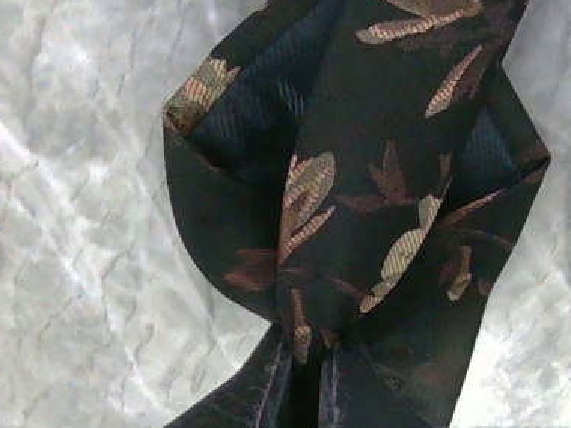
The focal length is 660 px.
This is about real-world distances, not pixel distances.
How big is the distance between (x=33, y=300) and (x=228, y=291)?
55mm

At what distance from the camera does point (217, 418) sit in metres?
0.092

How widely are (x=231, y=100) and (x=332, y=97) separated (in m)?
0.023

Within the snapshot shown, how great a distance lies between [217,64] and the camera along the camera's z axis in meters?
0.133

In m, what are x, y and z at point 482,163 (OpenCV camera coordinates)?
(0.039, -0.010, 0.126)

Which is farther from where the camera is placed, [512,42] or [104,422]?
[104,422]

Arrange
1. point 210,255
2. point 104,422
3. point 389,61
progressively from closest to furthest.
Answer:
point 389,61 < point 210,255 < point 104,422

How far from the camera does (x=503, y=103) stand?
0.130m

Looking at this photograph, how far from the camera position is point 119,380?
166 millimetres

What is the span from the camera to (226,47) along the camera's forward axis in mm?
133

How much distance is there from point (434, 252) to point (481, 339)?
1.41 inches

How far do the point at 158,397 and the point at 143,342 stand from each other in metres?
0.015

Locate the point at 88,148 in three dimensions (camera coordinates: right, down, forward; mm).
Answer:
(-43, -14, 151)

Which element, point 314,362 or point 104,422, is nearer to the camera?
point 314,362

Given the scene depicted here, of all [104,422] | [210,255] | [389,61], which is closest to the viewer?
[389,61]

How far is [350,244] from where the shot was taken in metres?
0.115

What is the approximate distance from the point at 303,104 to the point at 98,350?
8.2cm

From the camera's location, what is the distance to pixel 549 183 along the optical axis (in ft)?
0.447

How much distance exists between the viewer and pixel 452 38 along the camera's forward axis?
0.370ft

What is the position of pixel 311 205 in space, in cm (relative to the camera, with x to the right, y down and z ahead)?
(0.5, -0.1, 11.7)

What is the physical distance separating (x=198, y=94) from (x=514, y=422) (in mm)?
106

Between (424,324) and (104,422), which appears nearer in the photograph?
(424,324)

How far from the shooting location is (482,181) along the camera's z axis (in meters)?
0.126
